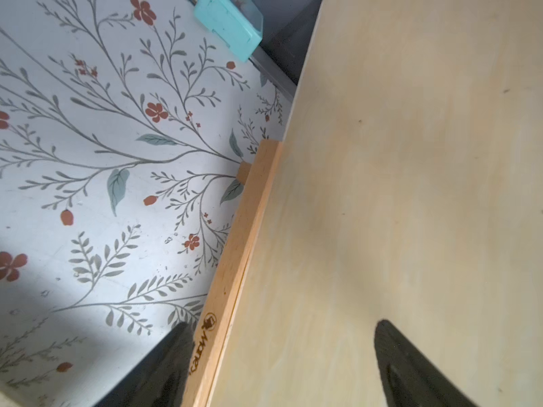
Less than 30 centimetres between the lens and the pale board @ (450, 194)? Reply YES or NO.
YES
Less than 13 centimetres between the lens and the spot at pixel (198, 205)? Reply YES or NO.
NO
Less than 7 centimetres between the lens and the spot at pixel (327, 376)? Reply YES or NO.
NO
